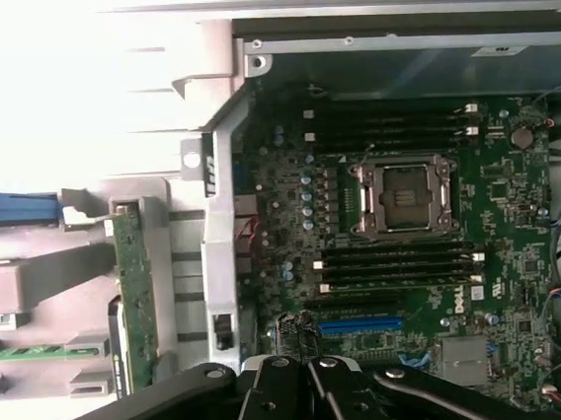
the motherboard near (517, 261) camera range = 370 mm
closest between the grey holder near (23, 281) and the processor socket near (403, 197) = the grey holder
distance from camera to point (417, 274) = 361 mm
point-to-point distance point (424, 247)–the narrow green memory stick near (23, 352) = 382 mm
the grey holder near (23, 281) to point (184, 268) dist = 159 mm
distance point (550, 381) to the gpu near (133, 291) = 399 mm
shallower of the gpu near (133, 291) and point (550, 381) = the gpu near (133, 291)
